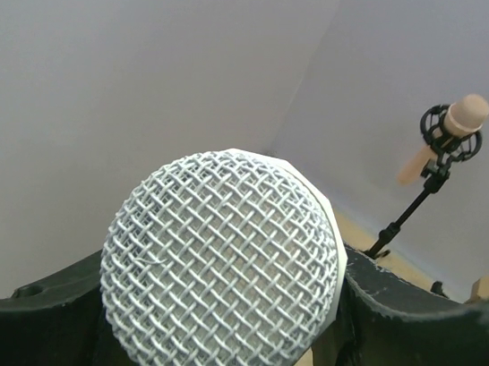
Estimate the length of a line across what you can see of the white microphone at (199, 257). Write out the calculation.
True size: about 5.1 cm
Edge pixels: (102, 258), (345, 256)
Size in pixels = sqrt((345 - 102)^2 + (258 - 256)^2) = 243 px
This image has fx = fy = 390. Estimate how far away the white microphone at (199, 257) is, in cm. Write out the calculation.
Depth = focal length * true size / size in pixels = 390 * 5.1 / 243 = 8.2 cm
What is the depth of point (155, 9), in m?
0.356
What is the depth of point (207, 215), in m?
0.079
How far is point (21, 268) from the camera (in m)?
0.418
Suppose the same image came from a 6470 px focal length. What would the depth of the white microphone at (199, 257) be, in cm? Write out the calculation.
Depth = focal length * true size / size in pixels = 6470 * 5.1 / 243 = 135.8 cm
